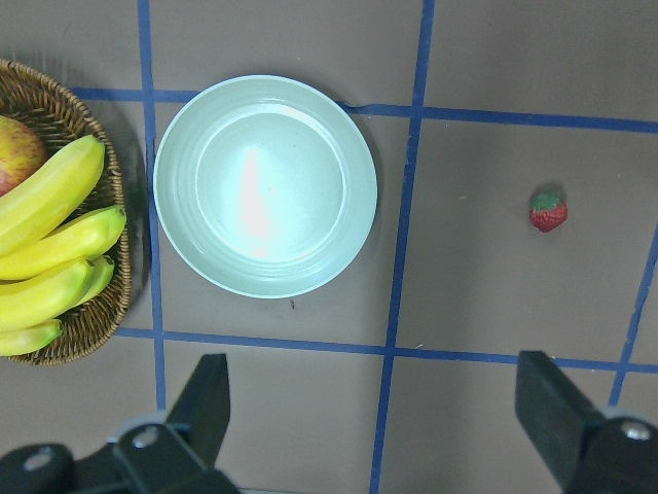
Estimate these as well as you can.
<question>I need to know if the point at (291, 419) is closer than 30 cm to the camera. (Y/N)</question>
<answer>N.</answer>
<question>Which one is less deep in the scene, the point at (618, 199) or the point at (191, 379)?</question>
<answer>the point at (191, 379)</answer>
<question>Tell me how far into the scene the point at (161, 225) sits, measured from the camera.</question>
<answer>I'd say 43.1 cm.</answer>
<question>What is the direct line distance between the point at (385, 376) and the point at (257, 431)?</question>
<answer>Looks like 15.6 cm.</answer>
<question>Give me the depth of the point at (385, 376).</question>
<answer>Estimated at 50.4 cm.</answer>
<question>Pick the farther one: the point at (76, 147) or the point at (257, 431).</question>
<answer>The more distant is the point at (257, 431).</answer>
